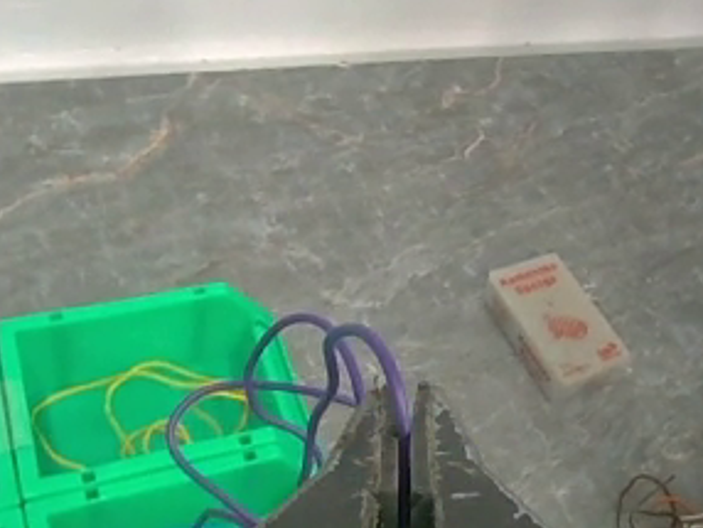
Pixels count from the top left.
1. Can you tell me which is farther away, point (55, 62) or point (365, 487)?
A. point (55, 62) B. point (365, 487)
A
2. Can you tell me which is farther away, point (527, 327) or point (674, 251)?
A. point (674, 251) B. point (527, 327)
A
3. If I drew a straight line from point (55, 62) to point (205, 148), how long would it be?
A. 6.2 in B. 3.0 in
A
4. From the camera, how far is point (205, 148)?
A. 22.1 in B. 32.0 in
B
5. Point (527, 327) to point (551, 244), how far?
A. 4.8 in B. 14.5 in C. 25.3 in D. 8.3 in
A
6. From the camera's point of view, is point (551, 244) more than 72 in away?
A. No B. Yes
A
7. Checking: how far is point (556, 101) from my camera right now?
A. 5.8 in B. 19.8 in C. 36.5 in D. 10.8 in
C
